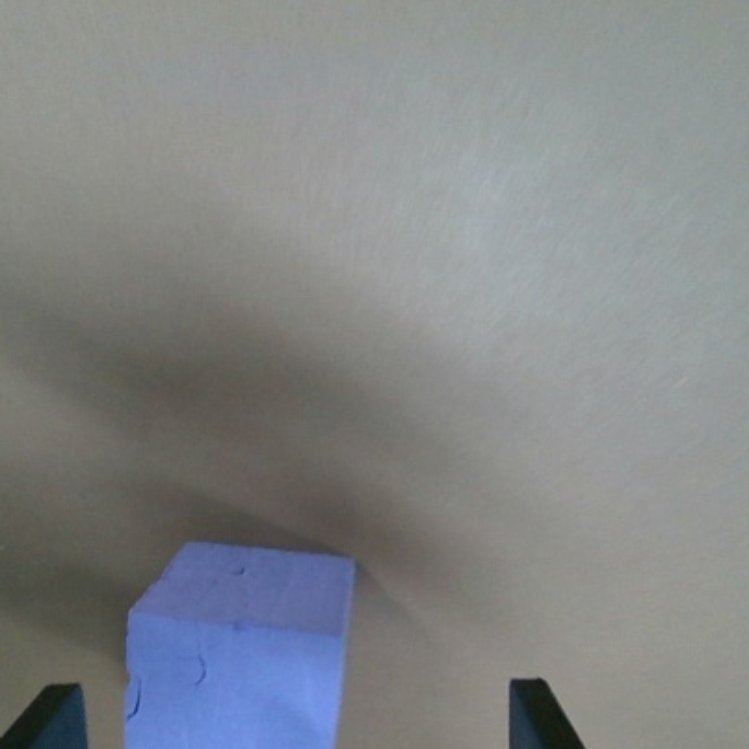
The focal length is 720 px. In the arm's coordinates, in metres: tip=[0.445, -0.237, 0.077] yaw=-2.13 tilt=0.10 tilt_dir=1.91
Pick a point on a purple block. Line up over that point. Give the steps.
Purple block: at (236, 638)
Going straight down, the gripper lands at: (313, 619)
Error right in the picture ~ -0.020 m
Error up in the picture ~ -0.003 m
Picture right, in the arm's axes = (cos(yaw), sin(yaw)) = (cos(-2.13), sin(-2.13)) = (-0.531, -0.848)
Picture up, in the arm's axes = (-sin(yaw), cos(yaw)) = (0.848, -0.531)
Move = error right * picture right + error up * picture up = -0.020 * (-0.531, -0.848) + (-0.003) * (0.848, -0.531) = (0.008, 0.019) m
New position = tip + move = (0.445, -0.237) + (0.008, 0.019) = (0.453, -0.218) m
Length of the move = sqrt(0.008**2 + 0.019**2) = 0.021 m
Lined up before moving (within 0.02 m)? 0.021 >= 0.02, so no
